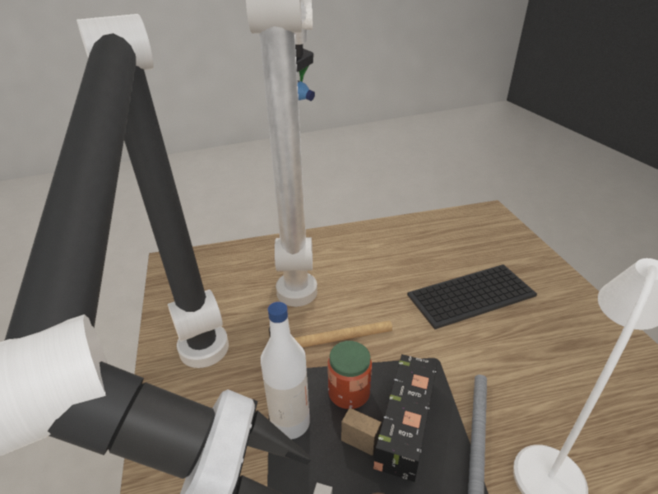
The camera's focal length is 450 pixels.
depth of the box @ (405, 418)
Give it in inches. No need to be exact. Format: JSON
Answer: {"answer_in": 31}
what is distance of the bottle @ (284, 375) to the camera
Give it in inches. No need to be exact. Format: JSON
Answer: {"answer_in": 29}
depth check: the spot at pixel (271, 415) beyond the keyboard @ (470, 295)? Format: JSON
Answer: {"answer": false}
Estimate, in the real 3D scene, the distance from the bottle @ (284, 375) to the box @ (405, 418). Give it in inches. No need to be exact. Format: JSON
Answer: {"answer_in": 9}
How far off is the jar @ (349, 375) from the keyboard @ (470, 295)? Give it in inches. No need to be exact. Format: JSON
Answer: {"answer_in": 18}
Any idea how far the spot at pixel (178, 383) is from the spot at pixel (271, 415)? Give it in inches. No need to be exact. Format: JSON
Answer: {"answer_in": 10}
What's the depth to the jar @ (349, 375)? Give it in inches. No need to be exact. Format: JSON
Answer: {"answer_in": 32}
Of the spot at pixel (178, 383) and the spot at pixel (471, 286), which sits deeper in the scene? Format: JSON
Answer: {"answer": "spot at pixel (471, 286)"}
